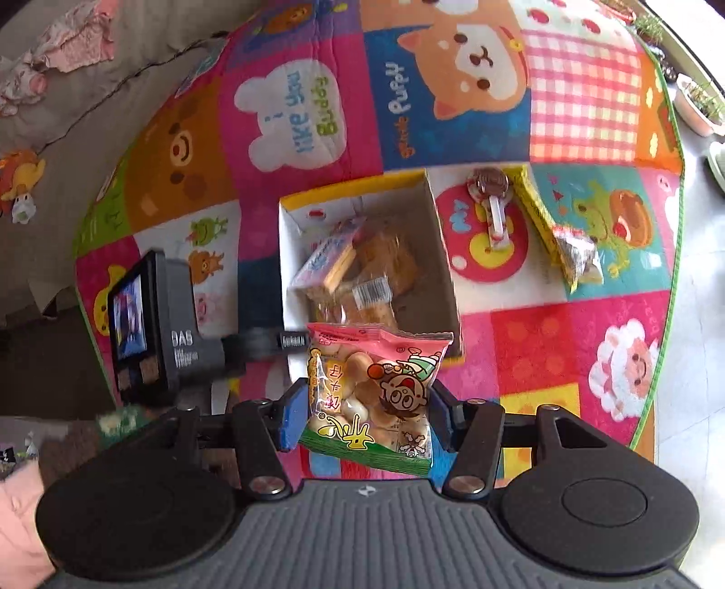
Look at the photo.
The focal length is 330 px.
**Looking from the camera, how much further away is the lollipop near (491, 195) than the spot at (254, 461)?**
0.315 m

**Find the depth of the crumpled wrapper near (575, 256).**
0.330 m

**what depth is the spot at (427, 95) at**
0.344 m

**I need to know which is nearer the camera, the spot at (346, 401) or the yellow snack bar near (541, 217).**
the spot at (346, 401)

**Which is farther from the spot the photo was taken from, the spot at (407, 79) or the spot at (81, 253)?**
the spot at (81, 253)

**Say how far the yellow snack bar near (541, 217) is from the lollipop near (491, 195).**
0.067 m

